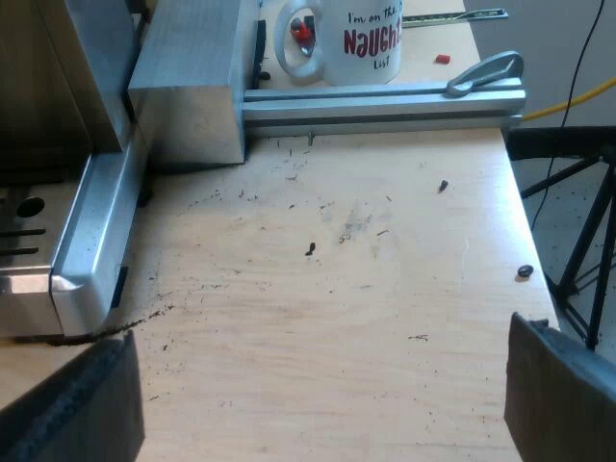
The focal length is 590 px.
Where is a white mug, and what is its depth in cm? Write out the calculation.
Position in the image: (358, 45)
Edge pixels: (274, 42), (400, 42)
Apparent size = 400 - 274 = 126 px
True size ≈ 11.4 cm
Distance from the camera = focal length × true size / apparent size = 590 × 11.4 / 126 = 53.4 cm
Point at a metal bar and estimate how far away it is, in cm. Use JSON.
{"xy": [591, 161], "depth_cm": 97.9}
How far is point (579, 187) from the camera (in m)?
1.568
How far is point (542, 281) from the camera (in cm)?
39.9
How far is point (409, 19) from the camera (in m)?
0.626
